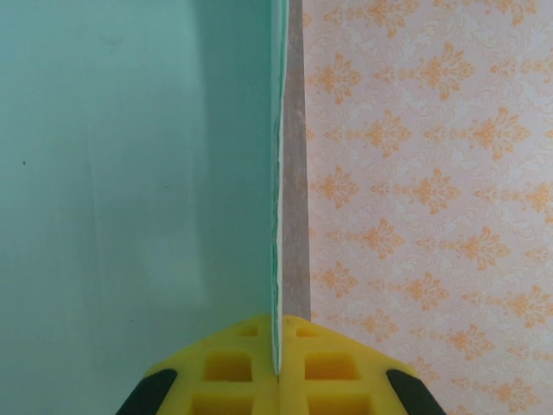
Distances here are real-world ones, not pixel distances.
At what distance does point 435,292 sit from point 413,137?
0.217m

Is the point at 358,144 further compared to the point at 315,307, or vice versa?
the point at 315,307

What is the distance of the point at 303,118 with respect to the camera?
421 millimetres

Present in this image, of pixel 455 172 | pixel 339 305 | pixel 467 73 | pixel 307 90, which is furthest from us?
pixel 339 305

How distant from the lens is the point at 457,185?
0.414m

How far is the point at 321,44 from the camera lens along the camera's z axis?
417mm

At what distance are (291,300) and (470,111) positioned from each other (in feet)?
1.012

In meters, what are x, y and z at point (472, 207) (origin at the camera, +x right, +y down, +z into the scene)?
(0.238, 0.003, 0.416)

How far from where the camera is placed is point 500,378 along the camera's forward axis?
1.540 ft

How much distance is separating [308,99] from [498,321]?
38.8 centimetres

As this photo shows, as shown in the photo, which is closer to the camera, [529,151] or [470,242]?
[529,151]

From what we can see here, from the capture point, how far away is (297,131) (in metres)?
0.403

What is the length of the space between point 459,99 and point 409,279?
0.243 metres

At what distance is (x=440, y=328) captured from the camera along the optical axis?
1.570 ft

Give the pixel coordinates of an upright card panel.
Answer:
(130, 173)

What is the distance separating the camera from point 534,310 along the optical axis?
0.428 metres

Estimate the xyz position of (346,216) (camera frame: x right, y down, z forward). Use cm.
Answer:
(9.3, 1.7, 47.6)

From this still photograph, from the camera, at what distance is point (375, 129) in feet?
1.402
